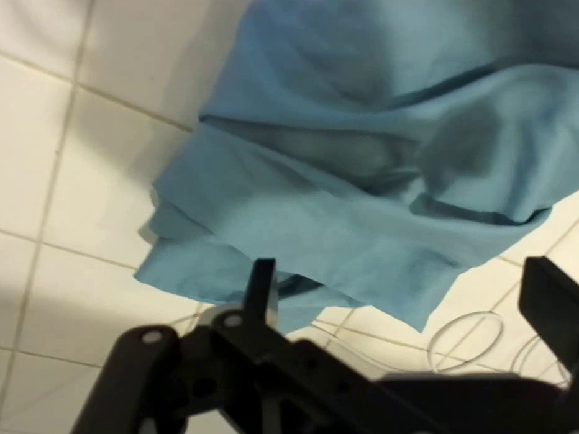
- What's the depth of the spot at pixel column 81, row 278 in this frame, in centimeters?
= 32.5
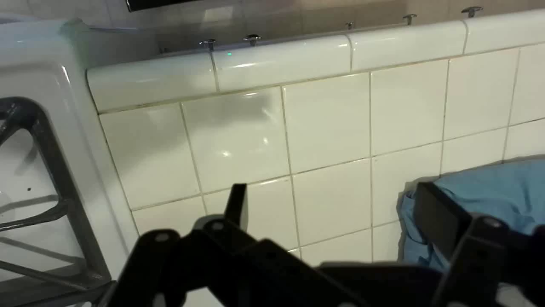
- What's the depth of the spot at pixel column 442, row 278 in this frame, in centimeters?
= 8.3
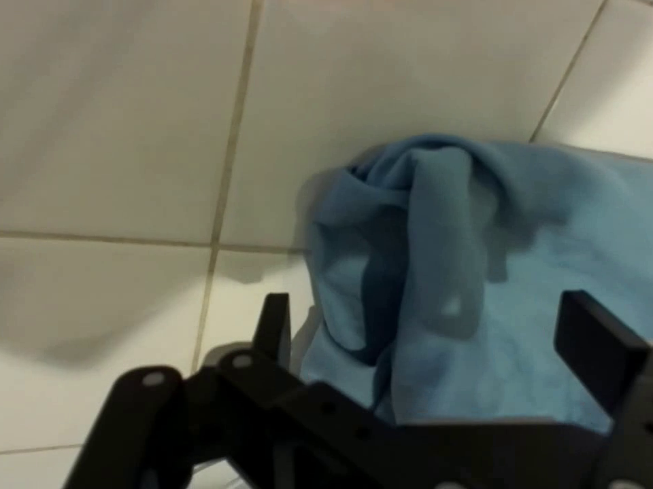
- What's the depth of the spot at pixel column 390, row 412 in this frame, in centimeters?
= 19.0
